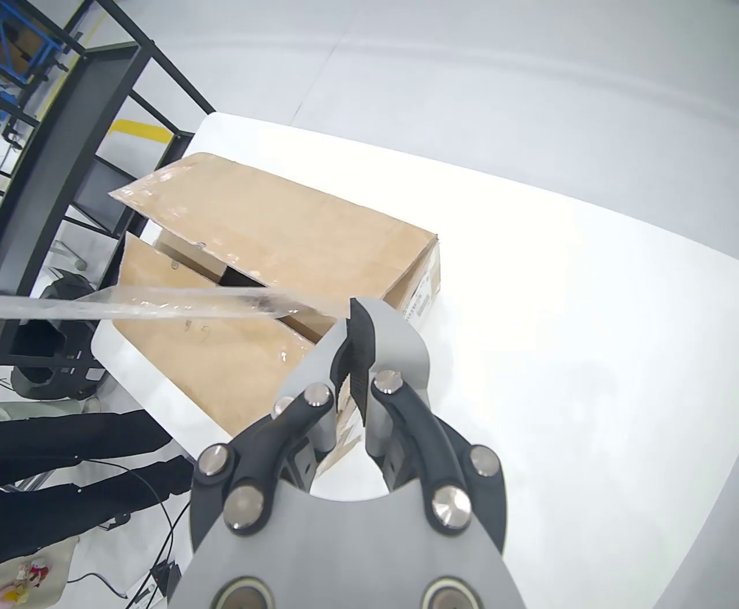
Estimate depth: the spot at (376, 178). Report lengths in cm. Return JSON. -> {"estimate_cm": 44.0}
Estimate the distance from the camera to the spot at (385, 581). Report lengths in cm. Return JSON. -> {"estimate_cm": 4.7}
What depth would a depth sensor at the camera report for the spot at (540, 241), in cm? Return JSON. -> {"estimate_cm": 34.7}
